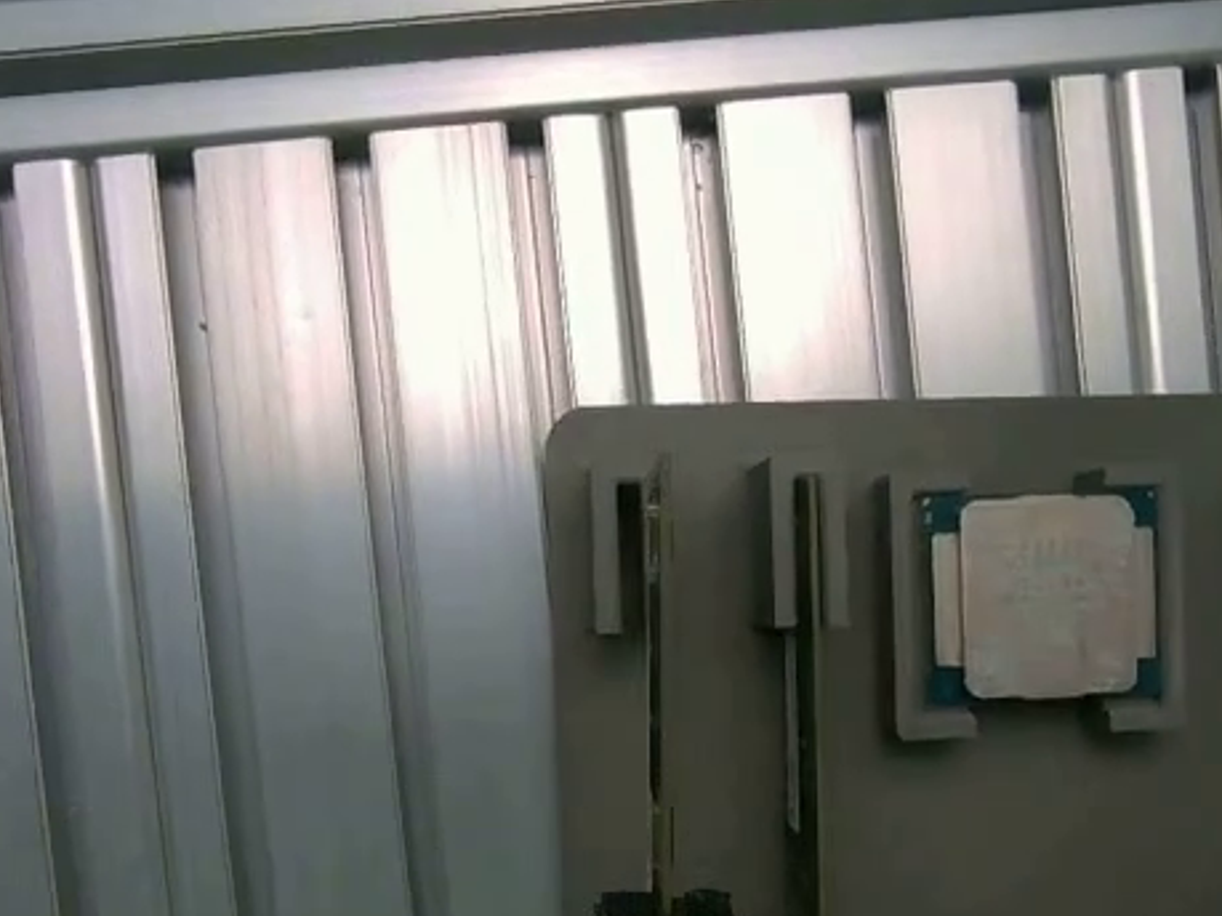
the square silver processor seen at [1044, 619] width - 5 centimeters
